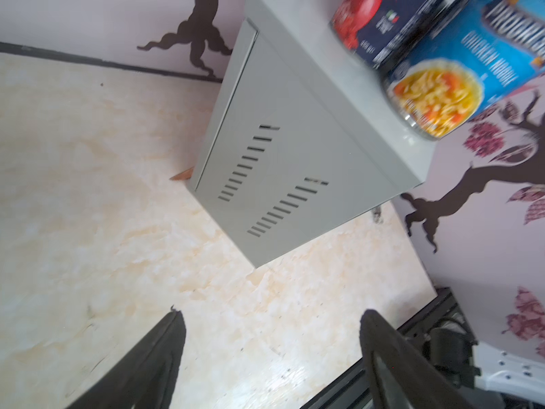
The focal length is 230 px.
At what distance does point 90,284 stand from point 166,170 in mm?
216

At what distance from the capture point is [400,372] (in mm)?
67

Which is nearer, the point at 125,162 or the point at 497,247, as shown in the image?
the point at 125,162

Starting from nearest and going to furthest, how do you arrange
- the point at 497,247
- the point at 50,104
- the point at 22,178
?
the point at 22,178 < the point at 50,104 < the point at 497,247

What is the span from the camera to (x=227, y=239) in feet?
1.517

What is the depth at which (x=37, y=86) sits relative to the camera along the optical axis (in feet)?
1.310

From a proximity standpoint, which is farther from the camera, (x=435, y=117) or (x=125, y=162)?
(x=125, y=162)

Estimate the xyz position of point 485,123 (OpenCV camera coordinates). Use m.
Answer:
(0.568, -0.203, 0.605)

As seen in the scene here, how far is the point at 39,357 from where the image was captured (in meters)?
0.293

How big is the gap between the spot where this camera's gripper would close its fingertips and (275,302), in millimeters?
389

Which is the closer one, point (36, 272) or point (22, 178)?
point (36, 272)

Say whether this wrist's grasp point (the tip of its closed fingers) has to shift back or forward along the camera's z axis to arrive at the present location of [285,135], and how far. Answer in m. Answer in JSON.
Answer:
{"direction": "forward", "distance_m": 0.148}

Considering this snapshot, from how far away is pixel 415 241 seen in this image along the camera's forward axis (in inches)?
31.83

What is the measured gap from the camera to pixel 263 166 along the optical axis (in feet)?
0.961

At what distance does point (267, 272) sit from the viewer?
47.8 cm

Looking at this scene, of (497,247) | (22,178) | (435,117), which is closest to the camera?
(435,117)

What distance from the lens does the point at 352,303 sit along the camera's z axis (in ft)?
1.798

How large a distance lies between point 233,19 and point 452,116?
548 mm

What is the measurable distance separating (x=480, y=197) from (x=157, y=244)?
0.821 meters

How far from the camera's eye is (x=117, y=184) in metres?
0.404

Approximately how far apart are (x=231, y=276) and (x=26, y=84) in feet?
1.604

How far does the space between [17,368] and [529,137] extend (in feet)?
3.343

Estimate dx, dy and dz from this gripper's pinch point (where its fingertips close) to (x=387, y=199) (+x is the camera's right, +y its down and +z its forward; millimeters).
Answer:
(109, -52, 117)

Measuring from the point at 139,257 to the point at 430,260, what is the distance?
0.853 metres

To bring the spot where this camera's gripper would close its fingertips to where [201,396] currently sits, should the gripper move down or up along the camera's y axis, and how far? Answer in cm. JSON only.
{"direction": "down", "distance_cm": 22.2}

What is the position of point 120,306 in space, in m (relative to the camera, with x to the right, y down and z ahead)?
(-0.228, 0.143, 0.347)

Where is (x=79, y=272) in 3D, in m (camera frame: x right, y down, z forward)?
(-0.285, 0.093, 0.339)
